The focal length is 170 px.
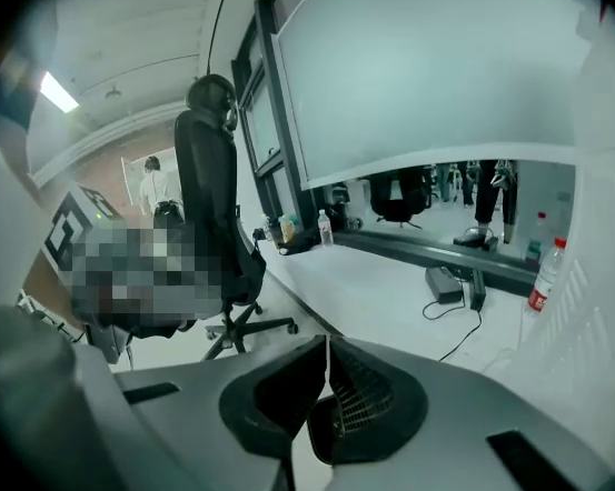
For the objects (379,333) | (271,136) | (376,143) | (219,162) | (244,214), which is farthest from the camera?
(244,214)

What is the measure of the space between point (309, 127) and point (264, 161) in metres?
0.82

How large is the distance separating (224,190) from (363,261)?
645 mm

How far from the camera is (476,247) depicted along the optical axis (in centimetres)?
50.0

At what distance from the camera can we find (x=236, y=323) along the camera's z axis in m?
0.90

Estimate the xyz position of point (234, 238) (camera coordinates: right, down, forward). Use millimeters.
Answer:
(-284, -29, 634)

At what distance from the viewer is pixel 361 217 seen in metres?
1.00

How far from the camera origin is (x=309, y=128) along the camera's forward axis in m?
0.93

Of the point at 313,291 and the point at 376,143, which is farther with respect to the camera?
the point at 313,291

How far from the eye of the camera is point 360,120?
62.5 cm

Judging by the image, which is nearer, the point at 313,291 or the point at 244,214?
the point at 313,291

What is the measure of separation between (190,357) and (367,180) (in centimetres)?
155.9

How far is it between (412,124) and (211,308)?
734mm

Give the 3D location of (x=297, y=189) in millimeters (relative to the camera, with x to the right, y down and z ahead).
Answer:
(-74, -395, 1157)

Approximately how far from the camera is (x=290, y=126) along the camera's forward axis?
40.44 inches

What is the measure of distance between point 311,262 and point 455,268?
2.104ft

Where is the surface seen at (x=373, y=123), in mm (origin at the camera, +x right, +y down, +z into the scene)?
(259, -513, 583)

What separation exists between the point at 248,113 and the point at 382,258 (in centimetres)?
206.6

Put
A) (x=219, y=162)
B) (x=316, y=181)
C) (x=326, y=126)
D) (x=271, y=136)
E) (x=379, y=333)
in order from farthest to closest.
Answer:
(x=271, y=136), (x=316, y=181), (x=326, y=126), (x=219, y=162), (x=379, y=333)

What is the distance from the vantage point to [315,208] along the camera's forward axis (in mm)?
1228

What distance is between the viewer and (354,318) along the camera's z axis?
57.1cm

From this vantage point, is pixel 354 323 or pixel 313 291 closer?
pixel 354 323

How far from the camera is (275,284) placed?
1.54m
